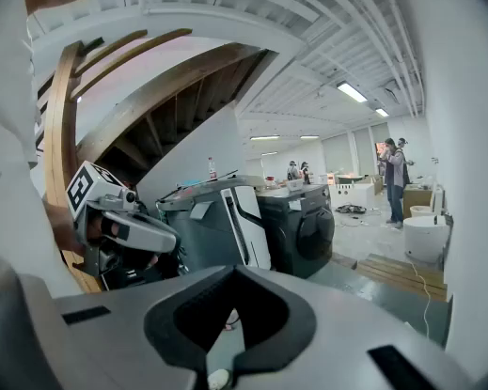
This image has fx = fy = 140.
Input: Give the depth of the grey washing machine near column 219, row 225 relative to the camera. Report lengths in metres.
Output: 0.87 m
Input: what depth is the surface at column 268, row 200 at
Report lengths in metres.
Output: 1.27 m
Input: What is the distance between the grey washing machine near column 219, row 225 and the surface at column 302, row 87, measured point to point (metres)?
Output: 3.04 m
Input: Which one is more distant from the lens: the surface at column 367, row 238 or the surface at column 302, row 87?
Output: the surface at column 302, row 87
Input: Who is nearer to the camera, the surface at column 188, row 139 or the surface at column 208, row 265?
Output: the surface at column 208, row 265
